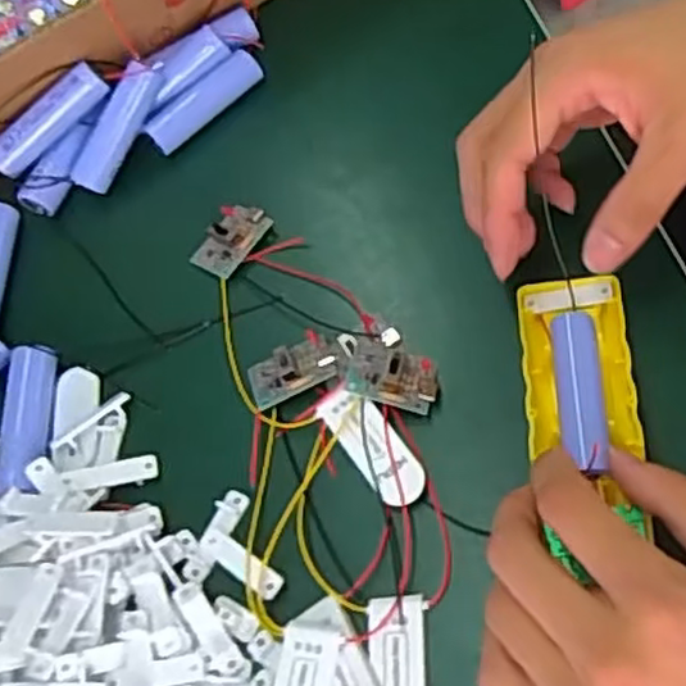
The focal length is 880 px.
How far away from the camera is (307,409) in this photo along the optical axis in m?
0.373

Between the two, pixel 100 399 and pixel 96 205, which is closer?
pixel 100 399

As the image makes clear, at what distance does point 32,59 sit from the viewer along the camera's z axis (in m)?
0.430

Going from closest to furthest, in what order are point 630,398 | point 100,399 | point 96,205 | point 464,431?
point 630,398 < point 464,431 < point 100,399 < point 96,205

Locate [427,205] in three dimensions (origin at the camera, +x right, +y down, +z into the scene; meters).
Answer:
(0.041, -0.065, 0.412)

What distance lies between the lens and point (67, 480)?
1.229ft

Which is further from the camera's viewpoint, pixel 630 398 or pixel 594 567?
pixel 630 398

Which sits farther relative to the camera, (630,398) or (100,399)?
(100,399)

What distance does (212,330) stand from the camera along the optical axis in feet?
1.340

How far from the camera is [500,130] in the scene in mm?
321

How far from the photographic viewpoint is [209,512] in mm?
366

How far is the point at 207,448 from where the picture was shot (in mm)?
381

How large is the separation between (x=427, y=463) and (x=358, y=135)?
17.6 cm

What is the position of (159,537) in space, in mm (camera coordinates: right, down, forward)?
(-68, 75, 362)

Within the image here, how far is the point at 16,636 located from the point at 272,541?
92mm

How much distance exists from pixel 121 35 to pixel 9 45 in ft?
0.164

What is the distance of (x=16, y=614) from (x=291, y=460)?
11.0cm

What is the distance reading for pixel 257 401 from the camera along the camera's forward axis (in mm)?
383

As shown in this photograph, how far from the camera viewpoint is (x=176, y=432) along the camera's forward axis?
0.388m

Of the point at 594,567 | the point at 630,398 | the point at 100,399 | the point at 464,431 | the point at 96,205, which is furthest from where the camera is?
the point at 96,205

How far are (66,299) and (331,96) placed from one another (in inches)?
6.42

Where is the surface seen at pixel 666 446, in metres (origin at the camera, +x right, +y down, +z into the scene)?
(0.128, 0.041, 0.335)

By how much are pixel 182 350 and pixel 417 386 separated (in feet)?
0.362
